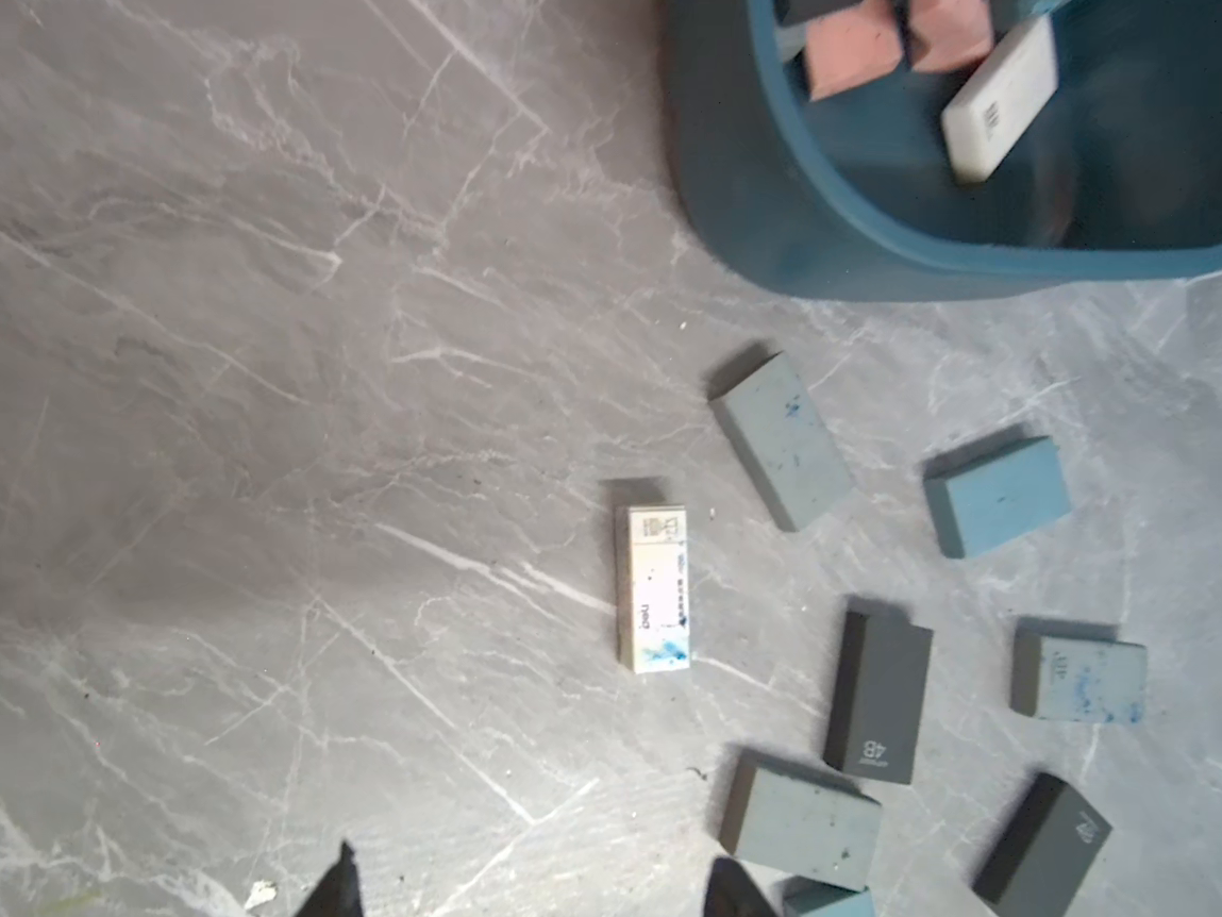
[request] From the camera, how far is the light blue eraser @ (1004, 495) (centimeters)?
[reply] 22.6 centimeters
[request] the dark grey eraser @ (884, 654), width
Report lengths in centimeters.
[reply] 2.7 centimeters
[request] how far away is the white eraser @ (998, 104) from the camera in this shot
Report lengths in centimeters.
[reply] 21.8 centimeters
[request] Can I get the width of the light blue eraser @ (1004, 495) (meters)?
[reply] 0.026 meters
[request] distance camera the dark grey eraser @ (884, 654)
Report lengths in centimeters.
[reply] 21.4 centimeters
